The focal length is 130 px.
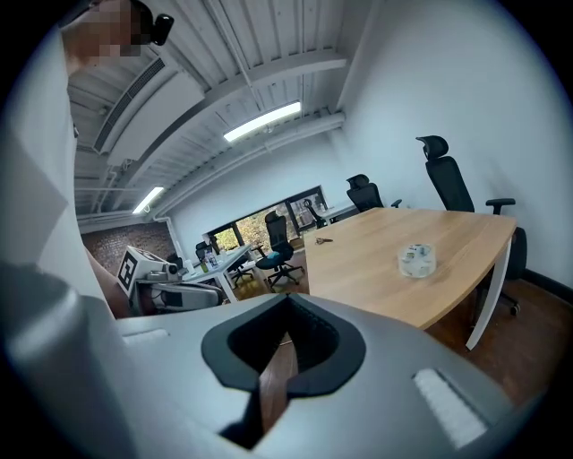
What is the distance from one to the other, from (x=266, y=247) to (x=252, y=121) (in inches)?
107.92

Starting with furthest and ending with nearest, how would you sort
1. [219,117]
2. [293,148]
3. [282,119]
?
1. [293,148]
2. [282,119]
3. [219,117]

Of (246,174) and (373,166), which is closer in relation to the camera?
(373,166)

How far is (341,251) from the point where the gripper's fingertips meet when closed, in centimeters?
56.9

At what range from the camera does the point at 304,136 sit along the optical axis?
94.71 inches

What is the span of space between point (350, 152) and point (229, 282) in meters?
3.609

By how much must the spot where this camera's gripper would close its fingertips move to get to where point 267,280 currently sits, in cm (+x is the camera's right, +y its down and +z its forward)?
(-36.9, 87.9, 218.9)

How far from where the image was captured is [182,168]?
2.475 meters

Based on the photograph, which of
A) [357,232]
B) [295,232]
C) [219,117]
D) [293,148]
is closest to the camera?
[357,232]

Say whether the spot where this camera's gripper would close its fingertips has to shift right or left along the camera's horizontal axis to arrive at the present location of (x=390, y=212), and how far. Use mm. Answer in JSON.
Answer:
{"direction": "right", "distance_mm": 774}

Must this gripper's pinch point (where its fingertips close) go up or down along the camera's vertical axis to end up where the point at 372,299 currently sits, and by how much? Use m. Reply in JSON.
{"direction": "down", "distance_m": 0.119}

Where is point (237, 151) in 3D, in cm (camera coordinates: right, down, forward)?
(-104.5, -157.1, 248.4)

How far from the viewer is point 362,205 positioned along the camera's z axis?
1.701 meters

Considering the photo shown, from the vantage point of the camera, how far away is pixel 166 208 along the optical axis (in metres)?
2.745

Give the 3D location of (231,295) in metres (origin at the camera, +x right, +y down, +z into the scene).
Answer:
(-0.614, 0.731, 1.310)

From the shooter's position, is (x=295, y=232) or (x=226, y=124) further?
(x=295, y=232)

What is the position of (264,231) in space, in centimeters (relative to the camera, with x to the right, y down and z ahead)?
(-60.3, 10.8, 337.5)

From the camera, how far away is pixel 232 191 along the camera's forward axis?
312.5 centimetres

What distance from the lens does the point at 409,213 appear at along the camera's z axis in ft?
2.189

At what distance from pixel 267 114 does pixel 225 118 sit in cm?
92.0

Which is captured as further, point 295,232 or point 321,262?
point 295,232

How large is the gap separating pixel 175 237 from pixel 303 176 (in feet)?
12.995

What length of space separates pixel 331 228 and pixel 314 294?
809mm

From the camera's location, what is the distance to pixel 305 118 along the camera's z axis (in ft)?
8.282

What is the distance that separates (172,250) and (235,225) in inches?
82.64

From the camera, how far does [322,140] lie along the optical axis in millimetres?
2746

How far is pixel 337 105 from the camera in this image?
187.4cm
